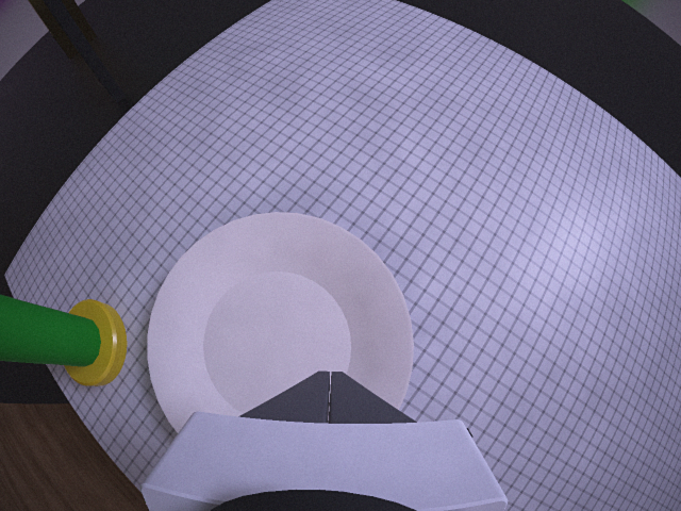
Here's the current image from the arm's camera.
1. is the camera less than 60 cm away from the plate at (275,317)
Yes
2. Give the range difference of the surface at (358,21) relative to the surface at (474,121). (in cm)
7.3 cm
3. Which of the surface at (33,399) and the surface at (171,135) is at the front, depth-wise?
The surface at (171,135)
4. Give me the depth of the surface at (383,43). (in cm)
39.9 cm
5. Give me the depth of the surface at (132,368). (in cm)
27.1 cm
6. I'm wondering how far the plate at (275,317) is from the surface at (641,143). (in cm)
55.8 cm
